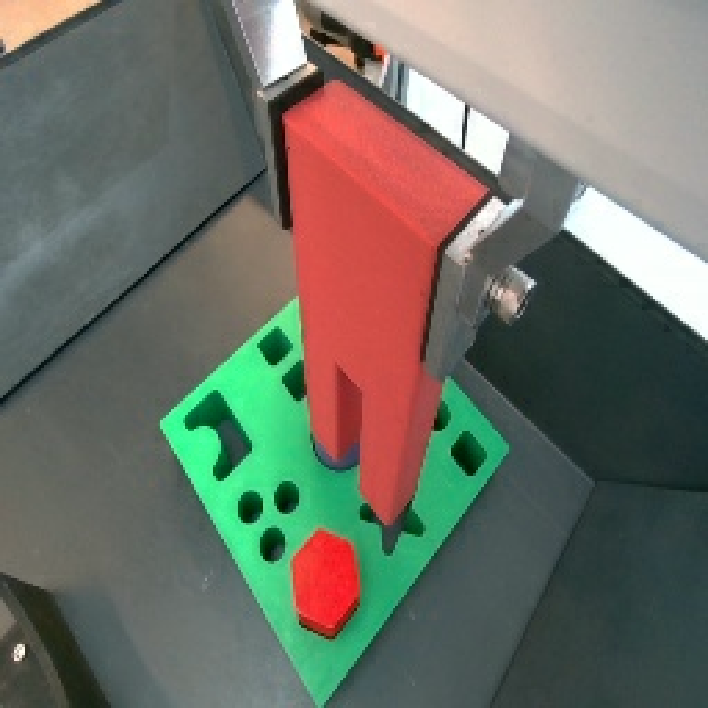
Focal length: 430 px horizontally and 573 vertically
Prompt: Tell me the depth offset from the spot at pixel column 604, row 421 to the spot at pixel column 203, row 308. I need it in cm.
Response: 10.8 cm

Prompt: Estimate the camera's range to the spot at pixel column 277, row 324. I need it in cm.
Response: 44.0 cm

Prompt: Which is nearer to us in this shot, the spot at pixel column 98, row 233 or the spot at pixel column 275, row 501?
Response: the spot at pixel column 275, row 501

Prompt: Depth to the spot at pixel column 427, row 114, please. I need it in cm.
Response: 52.9 cm

Prompt: Depth of the spot at pixel column 540, row 573 from the viewer? I need it in cm.
Response: 39.8 cm

